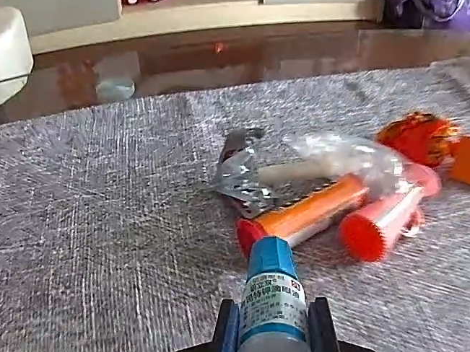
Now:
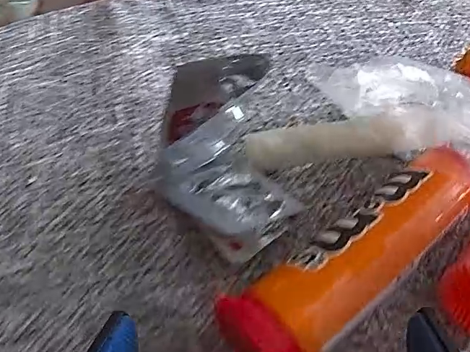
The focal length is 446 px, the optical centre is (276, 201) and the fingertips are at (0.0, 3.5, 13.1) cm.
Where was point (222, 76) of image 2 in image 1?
[246, 137]
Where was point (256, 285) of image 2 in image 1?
[254, 218]
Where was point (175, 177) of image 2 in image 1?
[223, 183]
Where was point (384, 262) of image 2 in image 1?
[308, 211]
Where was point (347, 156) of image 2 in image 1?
[305, 179]
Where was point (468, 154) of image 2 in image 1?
[363, 176]
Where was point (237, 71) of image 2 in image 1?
[253, 135]
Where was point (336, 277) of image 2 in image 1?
[286, 212]
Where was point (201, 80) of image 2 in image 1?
[236, 139]
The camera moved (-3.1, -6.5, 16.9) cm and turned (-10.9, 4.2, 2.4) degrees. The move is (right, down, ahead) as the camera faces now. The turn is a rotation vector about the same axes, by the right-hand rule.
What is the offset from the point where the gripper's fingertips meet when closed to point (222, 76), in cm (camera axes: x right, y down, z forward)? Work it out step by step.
Match in image 1: (246, 137)
Lens distortion: too large to triangulate
Estimated depth ≈ 11.7 cm
Right of the camera = (x − centre x) × depth / focal length = (222 − 276) × 11.7 / 446 = -1.4 cm
Down from the camera = (y − centre y) × depth / focal length = (76 − 201) × 11.7 / 446 = -3.3 cm
From the fingertips = (right, down, depth) − fingertips = (-1.4, -3.3, 11.7) − (0.0, 3.5, 13.1) = (-1.4, -6.8, -1.4) cm
If I closed now, would that point be between the fingertips? no
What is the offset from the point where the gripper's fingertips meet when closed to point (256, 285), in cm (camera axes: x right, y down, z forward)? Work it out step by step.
Match in image 1: (254, 218)
Lens distortion: small
Corrected for the turn = (254, 218) rotated by (10.9, -4.2, -2.4) degrees = (219, 134)
Shift in y = 134 − 285 = -151 px
Pixels from centre = 134 − 201 = -67 px
Depth = (focal length × move down − pixels from centre × move ahead) / shift = (446 × (-6.5) − (-67) × 16.9) / (-151) = (-2899 − (-1132.3)) / (-151) = -1766.7 / (-151) = 11.7 cm
Right of the camera = (x − centre x) × depth / focal length = (256 − 276) × 11.7 / 446 = -0.5 cm
Down from the camera = (y − centre y) × depth / focal length = (285 − 201) × 11.7 / 446 = 2.2 cm
From the fingertips = (right, down, depth) − fingertips = (-0.5, 2.2, 11.7) − (0.0, 3.5, 13.1) = (-0.5, -1.3, -1.4) cm
If I closed now, would that point be between the fingertips? maybe
